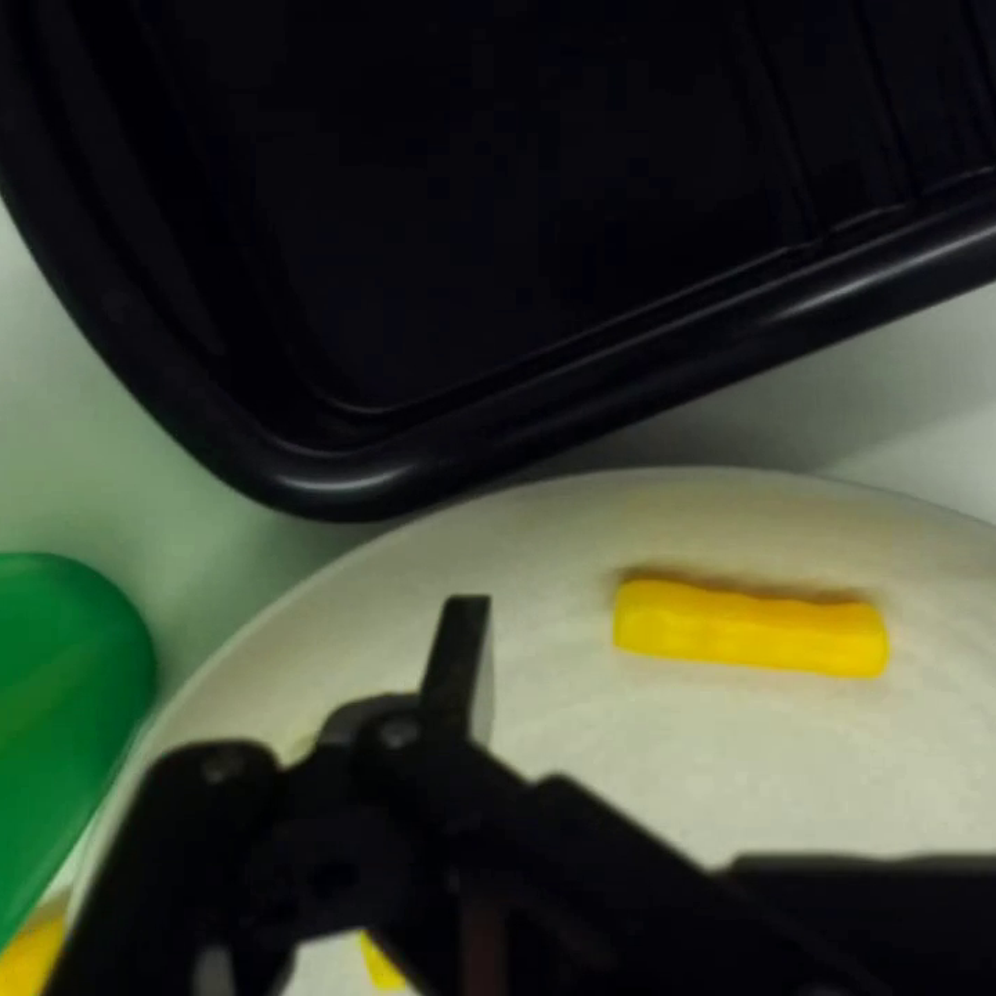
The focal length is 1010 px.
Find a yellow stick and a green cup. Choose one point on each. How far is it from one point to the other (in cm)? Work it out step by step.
Yellow stick: pixel (753, 631), depth ≈ 19.8 cm
Green cup: pixel (56, 692), depth ≈ 17.9 cm
Gap in the image plane ≈ 12.7 cm
Depth gap = 19.8 - 17.9 = 1.9 cm
Distance = √(gap in the image plane² + depth gap²) = √(12.7² + 1.9²) = 12.8 cm
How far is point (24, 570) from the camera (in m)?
0.20
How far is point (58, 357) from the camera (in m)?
0.21
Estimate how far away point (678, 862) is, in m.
0.09
